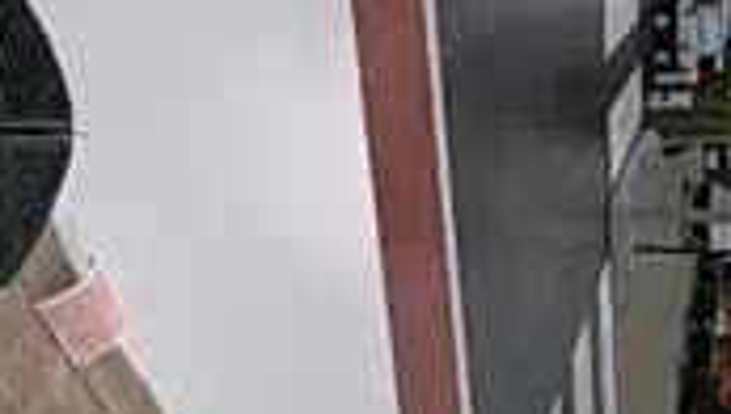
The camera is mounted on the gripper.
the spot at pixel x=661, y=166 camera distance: 333.9 inches
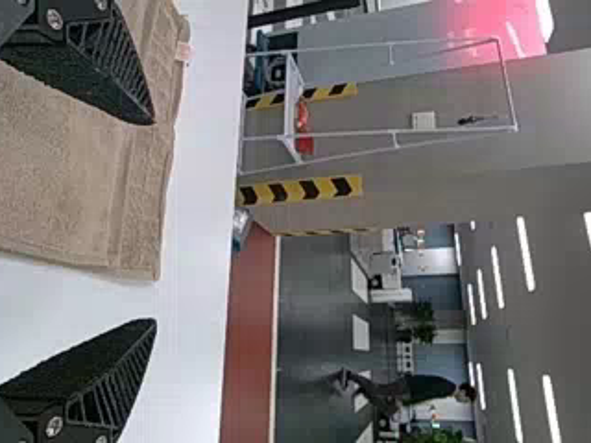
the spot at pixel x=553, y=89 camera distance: 79.7 inches
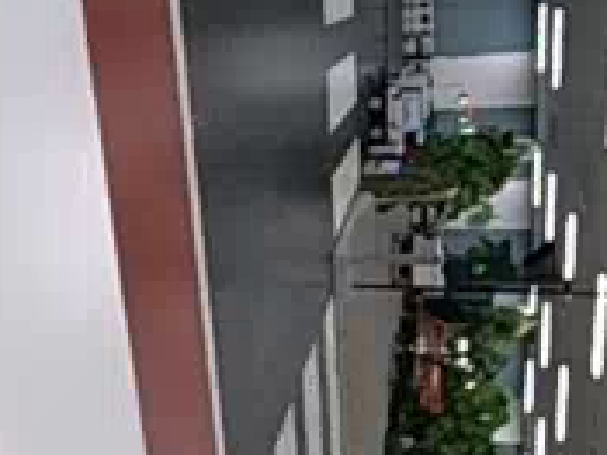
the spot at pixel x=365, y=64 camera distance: 358.0 inches
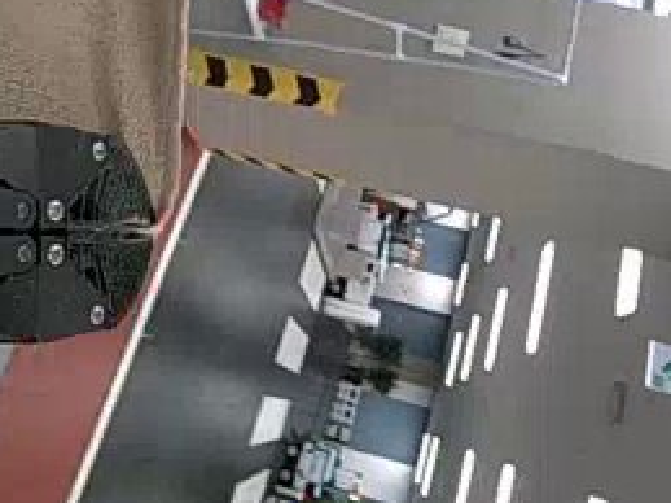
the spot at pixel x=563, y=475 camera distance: 164.6 inches
